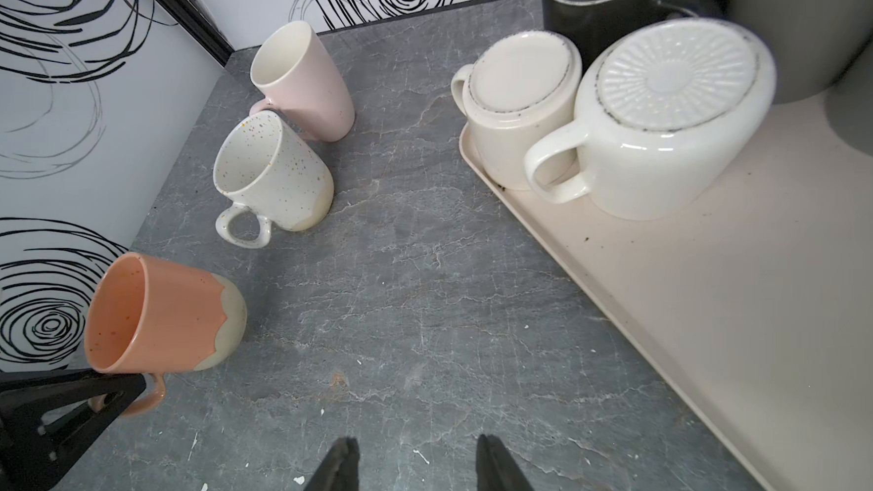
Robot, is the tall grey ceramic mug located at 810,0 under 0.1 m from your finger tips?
nope
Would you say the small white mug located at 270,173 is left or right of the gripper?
left
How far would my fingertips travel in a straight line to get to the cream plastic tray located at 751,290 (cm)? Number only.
24.1
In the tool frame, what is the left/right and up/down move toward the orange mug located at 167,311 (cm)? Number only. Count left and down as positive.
[+19.0, +6.0]
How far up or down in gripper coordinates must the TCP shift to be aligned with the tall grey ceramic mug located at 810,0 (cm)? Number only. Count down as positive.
-12.6
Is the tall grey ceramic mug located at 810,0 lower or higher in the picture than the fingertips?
higher
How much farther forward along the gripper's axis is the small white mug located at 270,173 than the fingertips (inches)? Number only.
9.7
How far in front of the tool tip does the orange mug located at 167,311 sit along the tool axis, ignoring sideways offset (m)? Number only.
0.155
